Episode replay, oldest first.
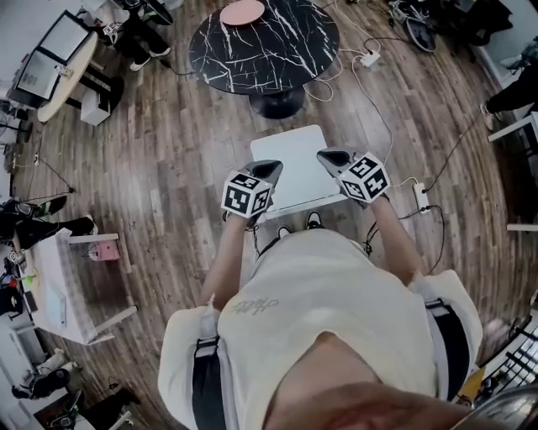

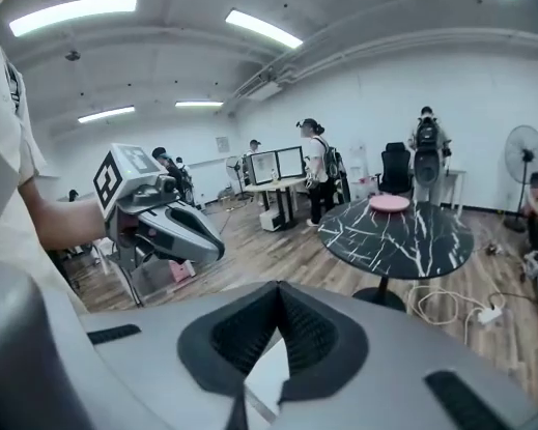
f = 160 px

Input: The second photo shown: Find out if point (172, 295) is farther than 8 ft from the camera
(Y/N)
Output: N
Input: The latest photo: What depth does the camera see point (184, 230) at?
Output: ~0.6 ft
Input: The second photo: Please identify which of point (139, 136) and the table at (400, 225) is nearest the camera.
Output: the table at (400, 225)
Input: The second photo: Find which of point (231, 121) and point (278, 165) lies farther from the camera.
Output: point (231, 121)
